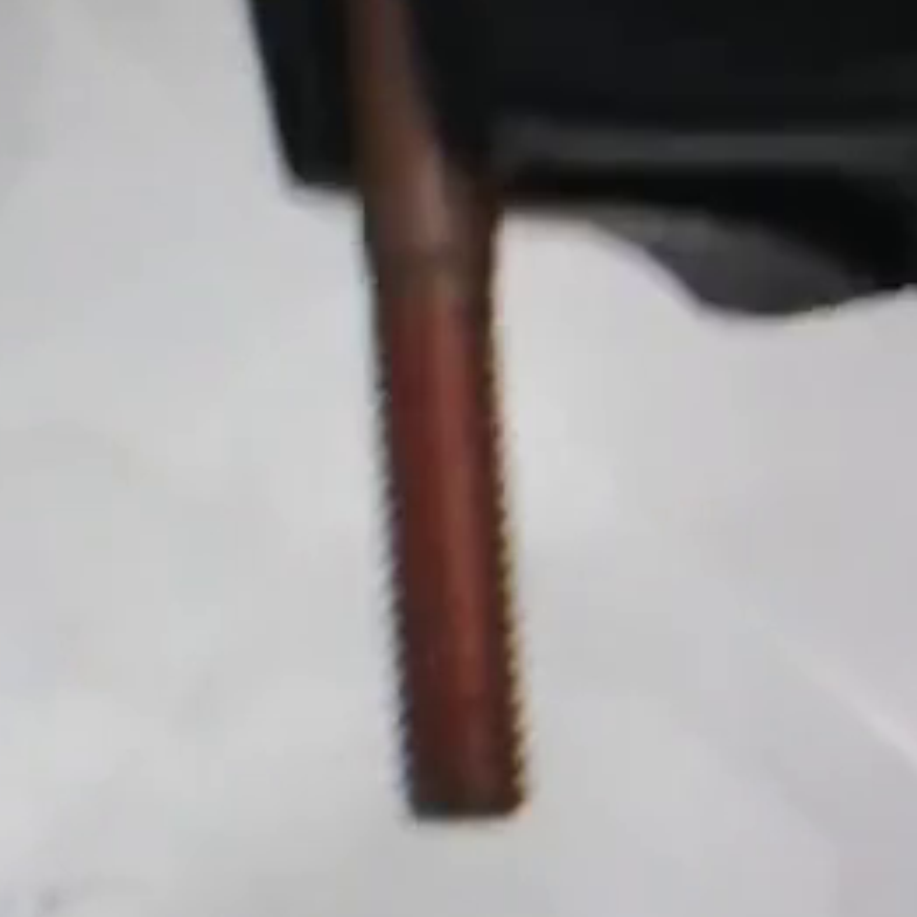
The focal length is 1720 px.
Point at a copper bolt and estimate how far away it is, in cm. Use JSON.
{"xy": [428, 218], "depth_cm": 12.3}
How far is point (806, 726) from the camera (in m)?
0.622
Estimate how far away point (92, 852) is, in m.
0.436
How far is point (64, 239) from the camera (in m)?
0.648
